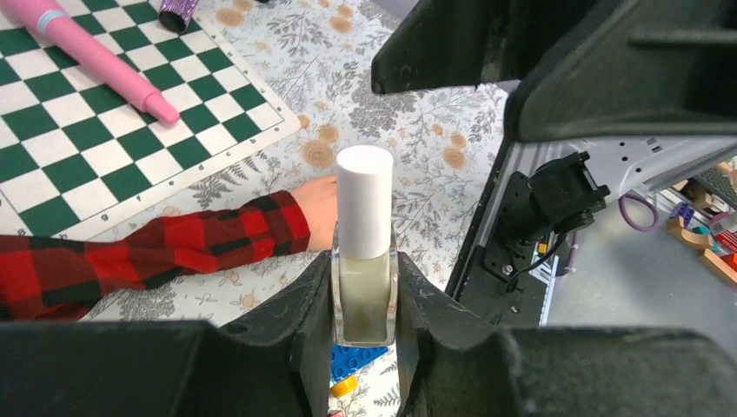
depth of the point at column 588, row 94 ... 9 cm
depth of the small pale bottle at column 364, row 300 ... 12 cm
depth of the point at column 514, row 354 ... 4 cm
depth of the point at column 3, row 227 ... 35 cm
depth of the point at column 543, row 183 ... 46 cm
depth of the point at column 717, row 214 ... 77 cm
